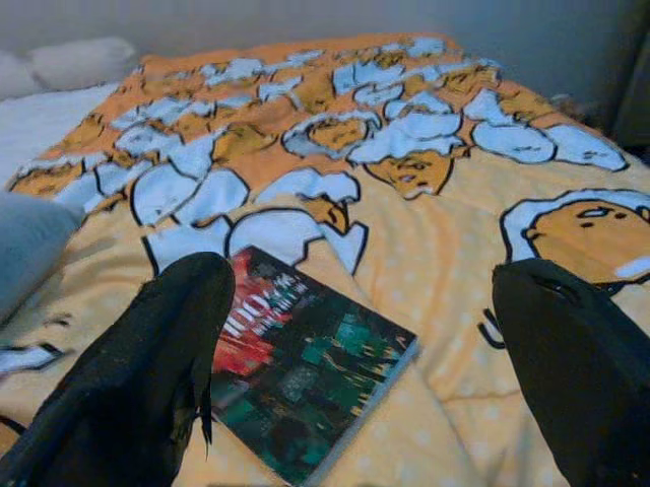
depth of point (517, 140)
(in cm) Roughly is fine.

58 cm.

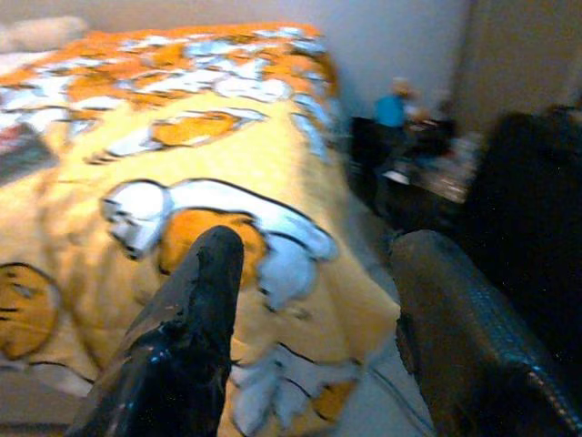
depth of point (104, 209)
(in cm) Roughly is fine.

49 cm.

